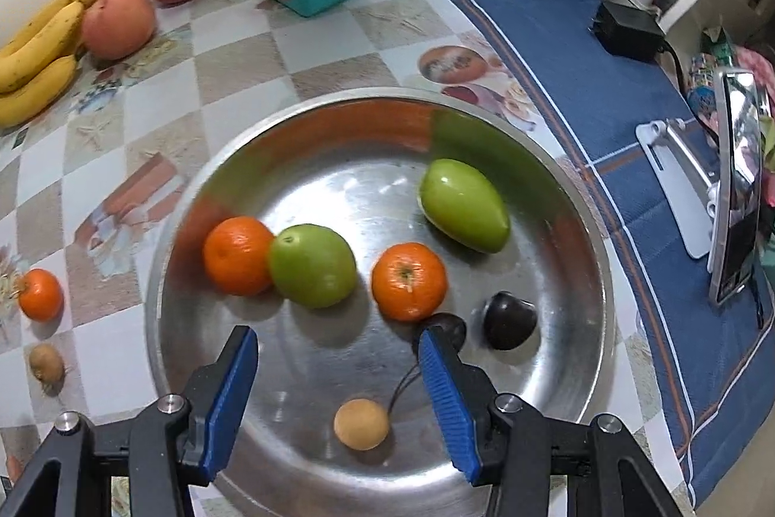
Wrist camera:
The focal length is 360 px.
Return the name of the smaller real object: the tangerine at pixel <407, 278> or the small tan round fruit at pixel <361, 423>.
the small tan round fruit

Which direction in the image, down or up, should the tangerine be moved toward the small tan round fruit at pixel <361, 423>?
down

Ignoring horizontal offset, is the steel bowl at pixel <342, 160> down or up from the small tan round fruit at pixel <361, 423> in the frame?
up

